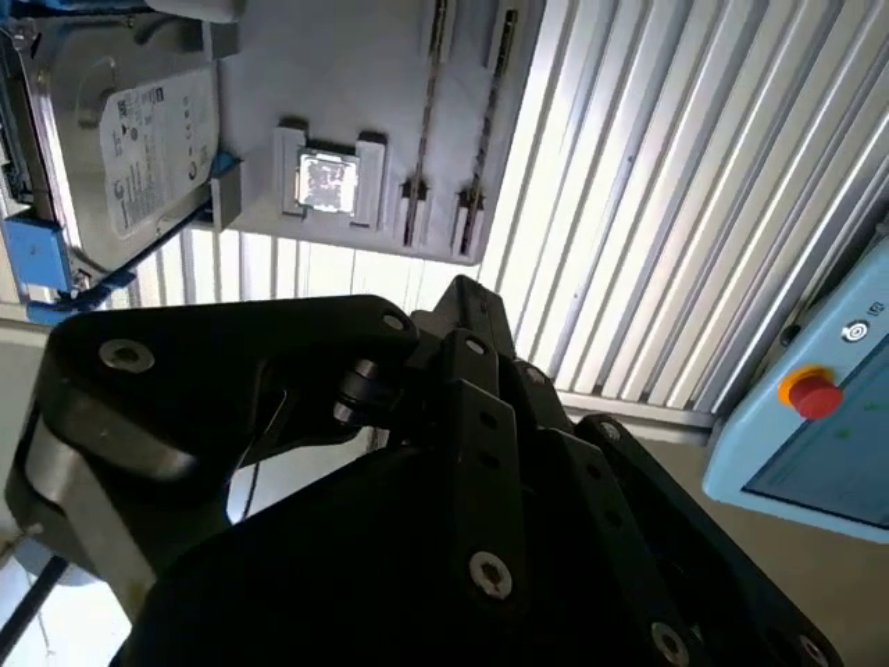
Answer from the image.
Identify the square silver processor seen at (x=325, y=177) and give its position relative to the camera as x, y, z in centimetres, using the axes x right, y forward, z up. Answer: (-7.0, 32.9, 9.3)
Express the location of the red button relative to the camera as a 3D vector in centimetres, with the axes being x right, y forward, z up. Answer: (25.6, 37.3, -4.6)
